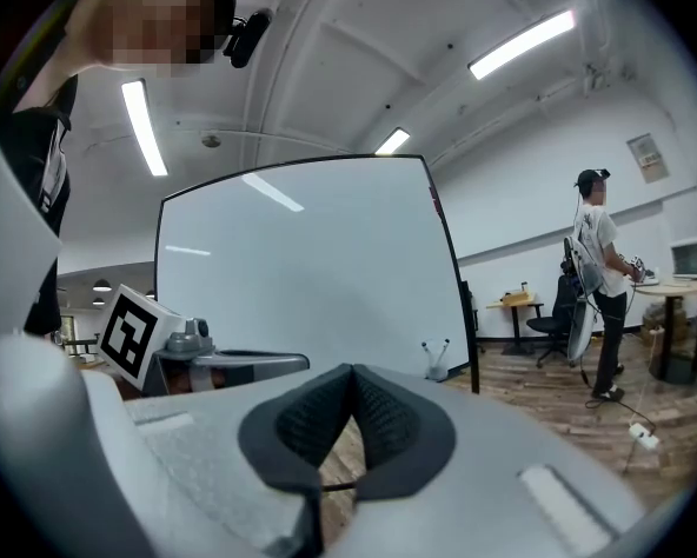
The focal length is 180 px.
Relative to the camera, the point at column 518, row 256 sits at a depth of 192.4 centimeters.
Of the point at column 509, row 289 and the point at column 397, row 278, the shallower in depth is the point at column 397, row 278.
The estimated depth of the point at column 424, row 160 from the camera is 66.5 centimeters.
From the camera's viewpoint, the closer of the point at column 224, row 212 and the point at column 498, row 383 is the point at column 224, row 212.
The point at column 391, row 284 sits 58.5 centimeters from the camera.
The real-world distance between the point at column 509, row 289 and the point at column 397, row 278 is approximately 267.9 centimeters.
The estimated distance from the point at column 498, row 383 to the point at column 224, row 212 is 251.5 centimeters.
